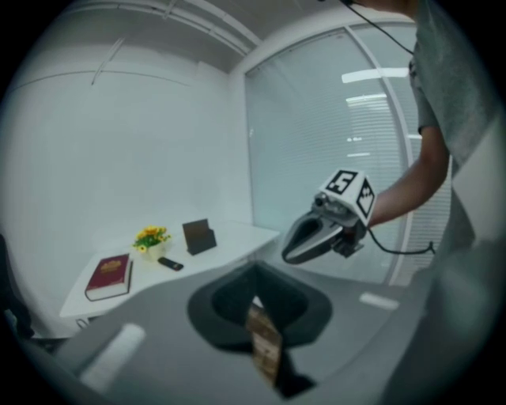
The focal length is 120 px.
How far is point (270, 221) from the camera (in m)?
0.956
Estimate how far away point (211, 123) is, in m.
1.026
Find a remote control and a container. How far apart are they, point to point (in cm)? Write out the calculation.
Remote control: at (168, 263), depth ≈ 43.8 cm
Container: at (199, 236), depth ≈ 59.5 cm
Gap in the image plane ≈ 13.2 cm
Depth gap = 59.5 - 43.8 = 15.7 cm
Straight-line distance = √(gap in the image plane² + depth gap²) = √(13.2² + 15.7²) = 20.5 cm
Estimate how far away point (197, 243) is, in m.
0.576
